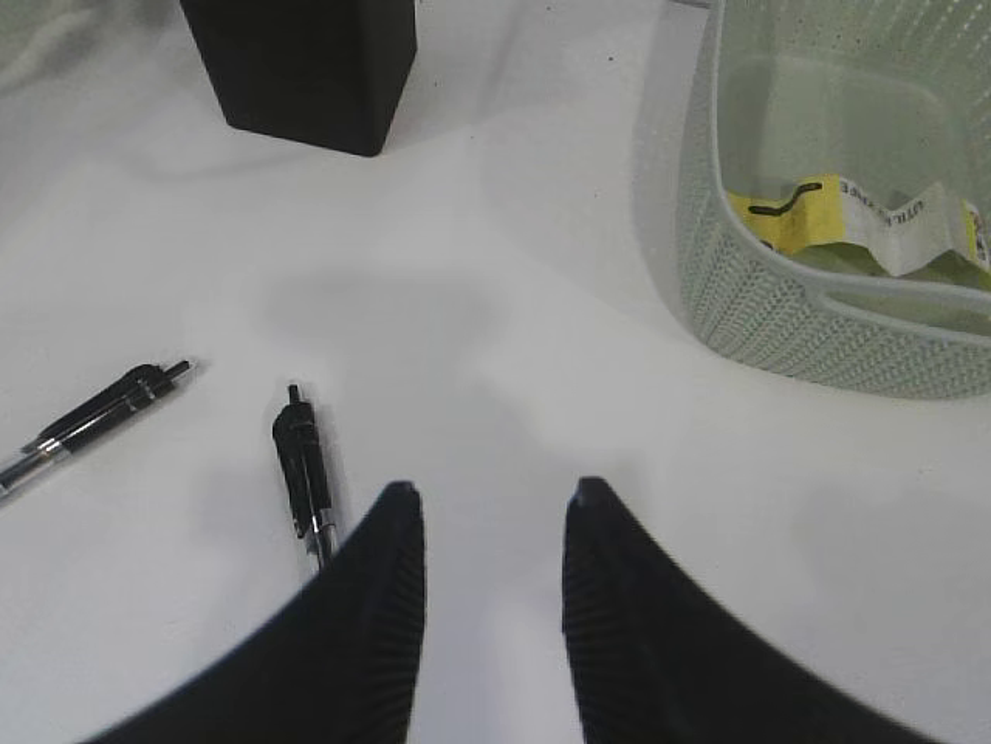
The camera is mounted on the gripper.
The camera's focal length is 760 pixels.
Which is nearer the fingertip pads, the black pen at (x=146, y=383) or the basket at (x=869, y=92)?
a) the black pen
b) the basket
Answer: a
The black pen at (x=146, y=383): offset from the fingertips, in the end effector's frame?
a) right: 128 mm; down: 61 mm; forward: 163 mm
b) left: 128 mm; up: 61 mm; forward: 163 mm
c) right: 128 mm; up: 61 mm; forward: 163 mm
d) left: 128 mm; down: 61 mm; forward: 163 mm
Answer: d
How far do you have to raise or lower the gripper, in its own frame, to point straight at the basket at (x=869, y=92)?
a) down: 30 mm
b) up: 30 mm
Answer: b
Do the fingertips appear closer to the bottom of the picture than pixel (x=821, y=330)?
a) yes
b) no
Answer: a
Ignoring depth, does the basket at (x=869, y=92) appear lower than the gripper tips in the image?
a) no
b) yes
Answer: a
